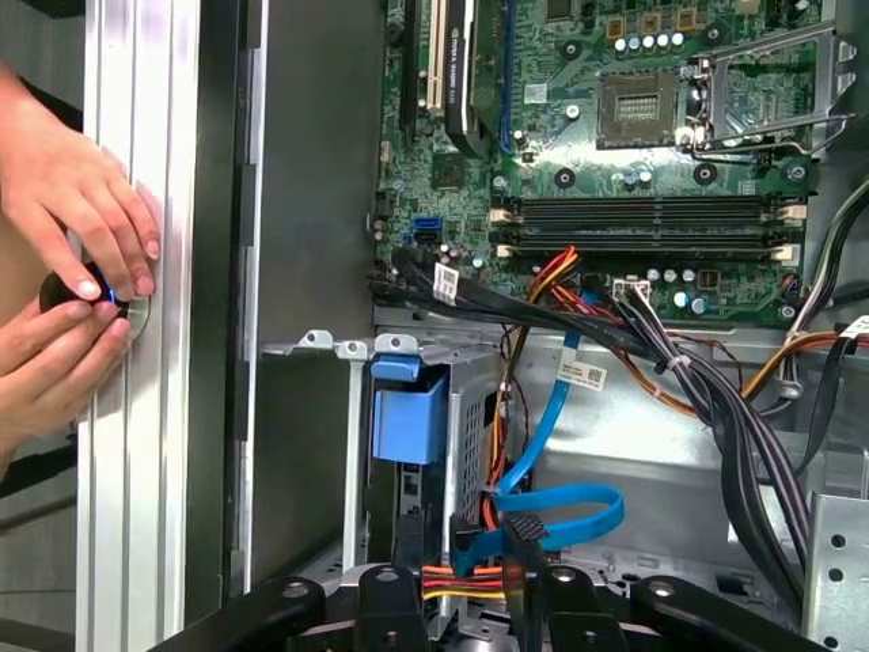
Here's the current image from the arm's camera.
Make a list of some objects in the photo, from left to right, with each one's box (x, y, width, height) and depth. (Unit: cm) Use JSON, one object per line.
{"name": "green motherboard", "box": [371, 0, 450, 327], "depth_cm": 31.5}
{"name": "blue plastic drive bracket", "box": [372, 356, 76, 110], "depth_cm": 20.0}
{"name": "multicolored wire bundle", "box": [421, 566, 84, 34], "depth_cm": 19.7}
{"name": "blue flat cable", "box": [451, 336, 174, 241], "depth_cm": 20.5}

